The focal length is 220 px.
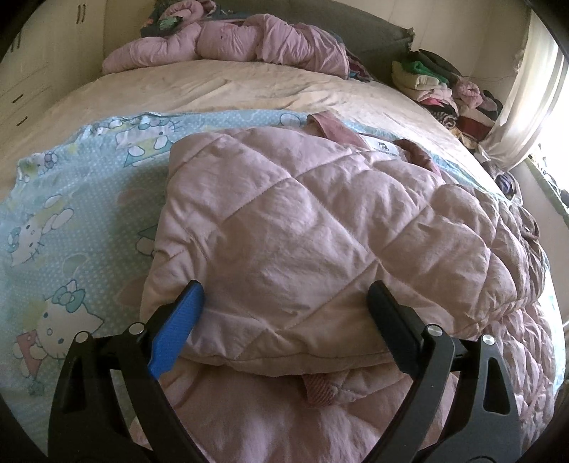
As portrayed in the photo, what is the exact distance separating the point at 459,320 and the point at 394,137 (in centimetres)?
39.4

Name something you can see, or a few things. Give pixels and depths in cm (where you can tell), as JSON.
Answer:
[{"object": "bed", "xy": [213, 82], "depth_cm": 51.8}, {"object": "light blue cartoon-print sheet", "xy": [71, 221]}, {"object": "pink quilted jacket", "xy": [302, 232], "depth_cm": 11.1}]

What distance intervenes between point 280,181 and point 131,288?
0.445 ft

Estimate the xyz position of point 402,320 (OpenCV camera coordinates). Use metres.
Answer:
(0.046, 0.036, 0.071)

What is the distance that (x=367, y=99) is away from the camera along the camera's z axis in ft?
2.339

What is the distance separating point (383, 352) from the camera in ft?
0.265

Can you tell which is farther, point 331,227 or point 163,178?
point 163,178

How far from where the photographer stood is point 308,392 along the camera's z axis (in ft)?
0.272

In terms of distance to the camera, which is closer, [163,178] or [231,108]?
[163,178]

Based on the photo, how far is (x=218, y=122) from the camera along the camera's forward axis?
287mm

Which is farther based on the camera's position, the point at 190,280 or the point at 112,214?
the point at 112,214

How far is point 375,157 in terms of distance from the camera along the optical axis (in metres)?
0.177

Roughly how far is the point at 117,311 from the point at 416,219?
0.727 ft

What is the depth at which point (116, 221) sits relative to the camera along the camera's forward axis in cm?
16.5

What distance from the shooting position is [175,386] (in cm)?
7.8

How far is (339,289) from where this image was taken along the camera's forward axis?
0.322ft

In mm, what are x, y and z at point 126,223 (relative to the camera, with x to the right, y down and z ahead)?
(-147, -4, 167)

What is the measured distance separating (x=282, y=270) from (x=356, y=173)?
0.092 meters
